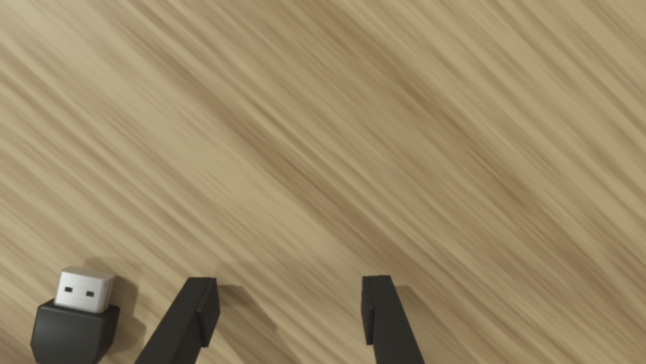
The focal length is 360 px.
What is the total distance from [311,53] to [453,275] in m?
0.095

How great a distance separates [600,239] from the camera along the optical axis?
0.443ft

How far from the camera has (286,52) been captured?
125 mm

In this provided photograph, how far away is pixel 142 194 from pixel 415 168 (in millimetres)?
96

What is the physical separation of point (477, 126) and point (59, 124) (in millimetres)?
145

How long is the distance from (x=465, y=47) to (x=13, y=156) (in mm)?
160

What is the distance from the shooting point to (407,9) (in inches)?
5.00

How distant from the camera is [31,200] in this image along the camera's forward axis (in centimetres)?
12.3

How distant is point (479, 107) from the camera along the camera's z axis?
0.130 metres

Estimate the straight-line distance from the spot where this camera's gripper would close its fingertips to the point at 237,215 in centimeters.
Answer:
3.3

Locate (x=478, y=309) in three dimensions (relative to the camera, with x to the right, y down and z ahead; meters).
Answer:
(0.057, 0.047, 0.134)

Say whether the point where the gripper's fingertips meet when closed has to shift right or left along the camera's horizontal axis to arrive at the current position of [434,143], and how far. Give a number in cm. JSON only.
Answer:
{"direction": "right", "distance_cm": 5.1}

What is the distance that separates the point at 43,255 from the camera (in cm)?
12.4

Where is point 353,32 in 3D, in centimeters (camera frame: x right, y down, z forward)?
(1.1, -5.2, 12.6)

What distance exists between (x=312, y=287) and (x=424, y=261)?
4.2 centimetres

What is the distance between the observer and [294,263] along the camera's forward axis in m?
0.129

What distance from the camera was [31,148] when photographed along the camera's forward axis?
12.2 centimetres

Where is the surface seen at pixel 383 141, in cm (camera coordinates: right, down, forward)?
(2.1, -1.5, 12.9)

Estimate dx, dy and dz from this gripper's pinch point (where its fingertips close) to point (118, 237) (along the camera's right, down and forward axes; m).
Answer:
(-0.060, -0.019, 0.003)

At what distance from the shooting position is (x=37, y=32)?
0.396 ft

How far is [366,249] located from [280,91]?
63 mm
